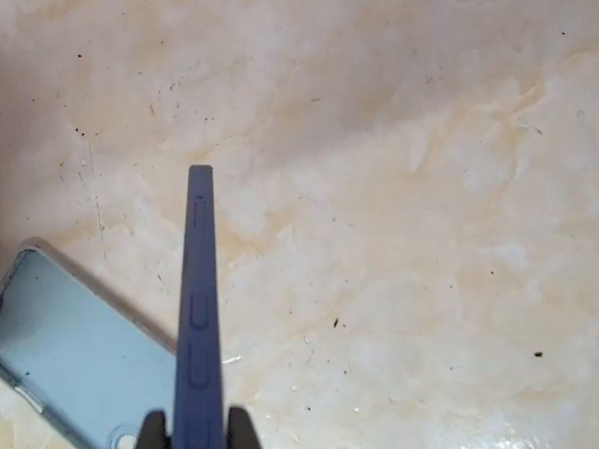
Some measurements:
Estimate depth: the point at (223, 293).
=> Somewhere near 32 centimeters.
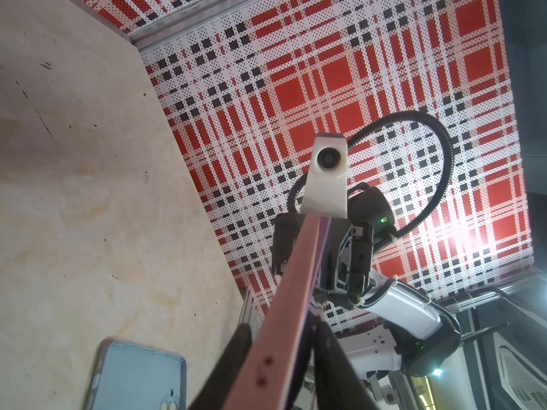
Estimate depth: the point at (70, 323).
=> Somewhere near 24 centimeters.
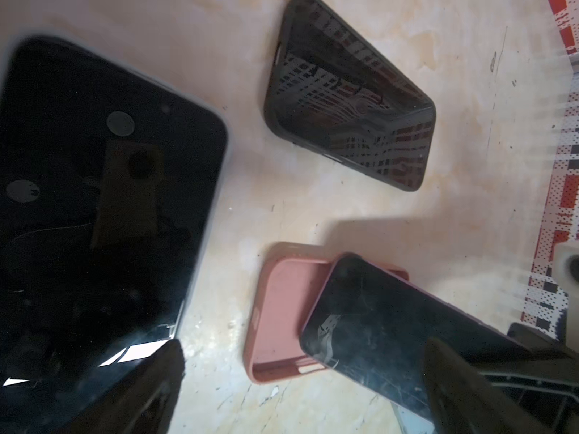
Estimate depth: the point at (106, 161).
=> Somewhere near 9 centimeters.
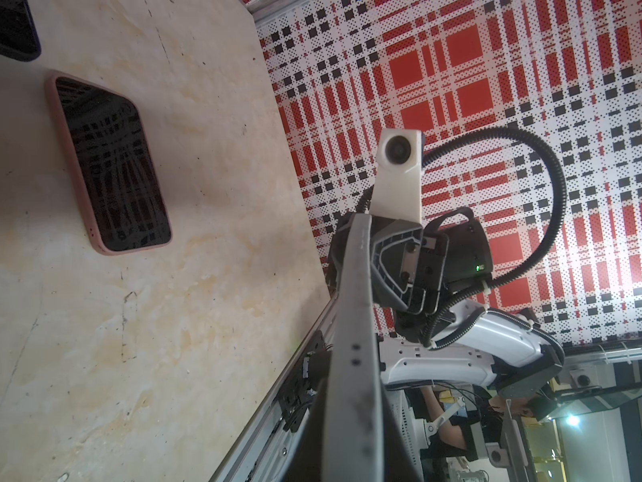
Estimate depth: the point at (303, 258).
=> Somewhere near 65 centimeters.
